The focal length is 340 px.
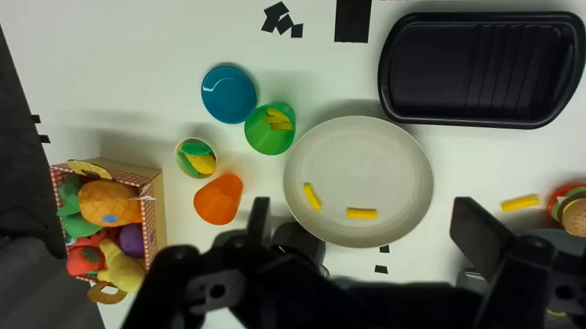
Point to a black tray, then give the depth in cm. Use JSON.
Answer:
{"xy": [480, 68], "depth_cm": 47.9}

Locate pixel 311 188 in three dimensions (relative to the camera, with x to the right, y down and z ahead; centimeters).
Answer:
(3.1, 4.2, 60.8)

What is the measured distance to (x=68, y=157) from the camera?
27.77 inches

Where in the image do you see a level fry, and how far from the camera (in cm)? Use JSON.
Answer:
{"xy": [361, 213], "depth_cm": 60.4}

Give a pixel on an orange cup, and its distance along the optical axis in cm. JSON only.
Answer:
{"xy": [219, 198], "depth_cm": 58.5}

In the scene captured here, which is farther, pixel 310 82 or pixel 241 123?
pixel 241 123

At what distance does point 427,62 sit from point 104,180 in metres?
0.561

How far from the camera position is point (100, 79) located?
24.13 inches

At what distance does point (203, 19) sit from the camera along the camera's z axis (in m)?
0.531

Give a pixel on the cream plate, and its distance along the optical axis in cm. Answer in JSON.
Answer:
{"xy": [366, 160], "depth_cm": 57.0}

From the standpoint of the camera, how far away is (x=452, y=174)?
559mm

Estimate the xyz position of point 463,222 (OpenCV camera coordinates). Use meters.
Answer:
(0.074, 0.025, 0.147)

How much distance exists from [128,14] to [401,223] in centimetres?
58.2

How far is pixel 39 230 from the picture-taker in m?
1.880

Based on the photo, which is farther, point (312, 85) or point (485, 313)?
point (312, 85)

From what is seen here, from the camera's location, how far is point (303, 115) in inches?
22.22

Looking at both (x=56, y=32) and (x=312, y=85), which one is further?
(x=56, y=32)

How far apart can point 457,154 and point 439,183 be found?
0.192 feet

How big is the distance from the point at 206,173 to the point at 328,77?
10.54 inches

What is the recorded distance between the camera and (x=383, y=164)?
1.860 ft

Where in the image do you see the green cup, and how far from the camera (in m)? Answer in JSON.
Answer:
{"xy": [263, 139], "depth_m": 0.547}

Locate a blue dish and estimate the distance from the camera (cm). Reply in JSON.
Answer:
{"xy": [229, 94], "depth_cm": 56.7}

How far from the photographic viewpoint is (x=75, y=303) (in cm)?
168.8
